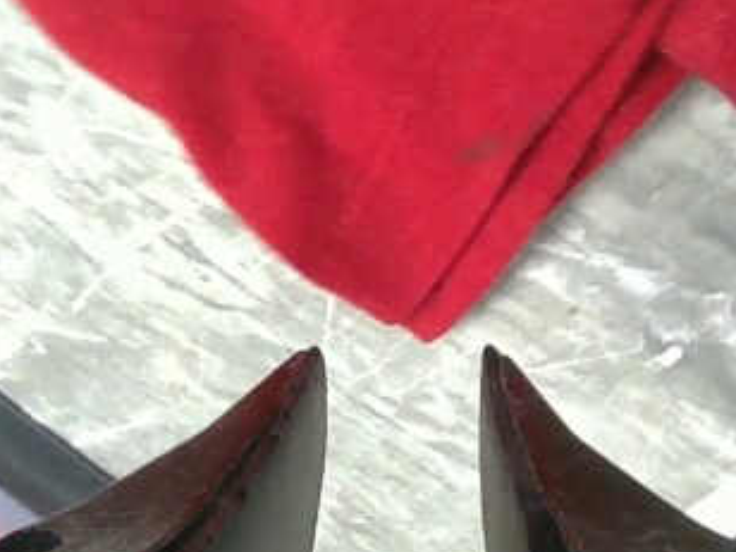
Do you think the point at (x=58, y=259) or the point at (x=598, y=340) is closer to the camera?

the point at (x=598, y=340)

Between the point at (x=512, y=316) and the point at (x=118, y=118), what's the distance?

11.1cm

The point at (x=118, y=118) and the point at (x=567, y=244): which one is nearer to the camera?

the point at (x=567, y=244)

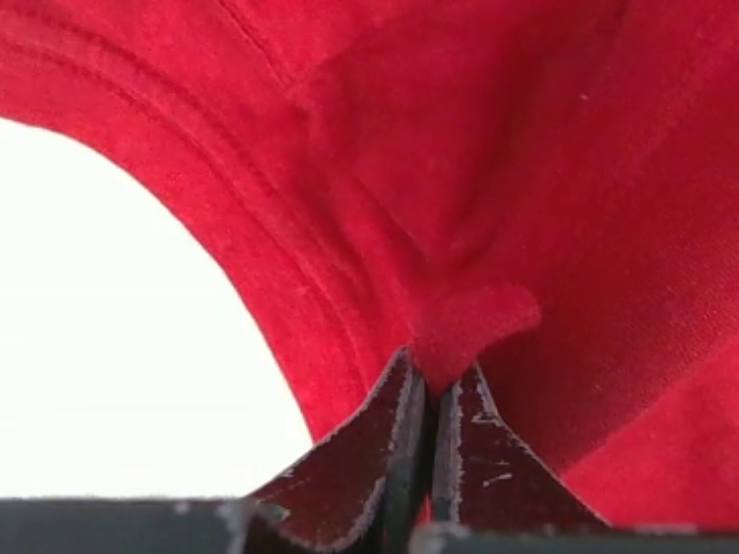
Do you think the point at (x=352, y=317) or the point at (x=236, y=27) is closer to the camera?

the point at (x=236, y=27)

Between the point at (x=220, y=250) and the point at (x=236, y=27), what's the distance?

5.2cm

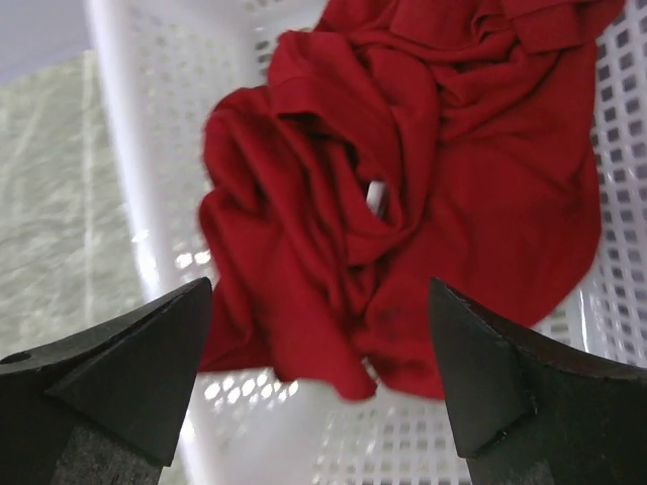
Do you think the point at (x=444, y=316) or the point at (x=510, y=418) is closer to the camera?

the point at (x=510, y=418)

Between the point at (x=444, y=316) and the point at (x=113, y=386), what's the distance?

9.3cm

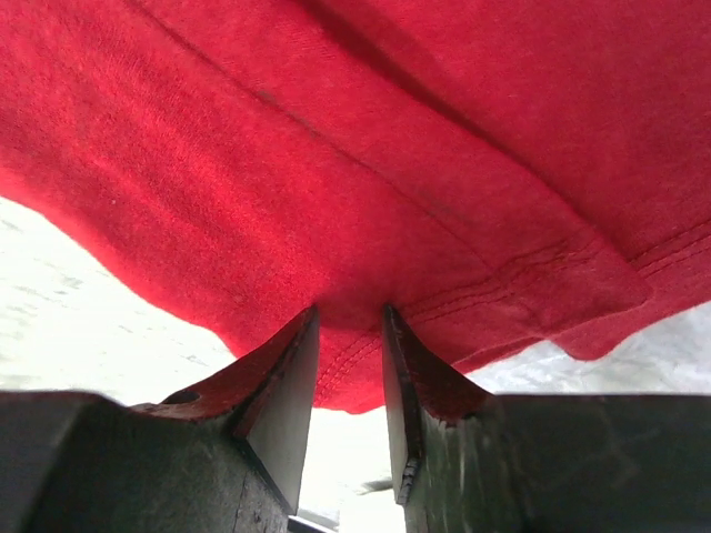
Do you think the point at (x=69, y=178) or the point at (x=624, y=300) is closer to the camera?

the point at (x=624, y=300)

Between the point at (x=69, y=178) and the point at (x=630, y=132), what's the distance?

14.5cm

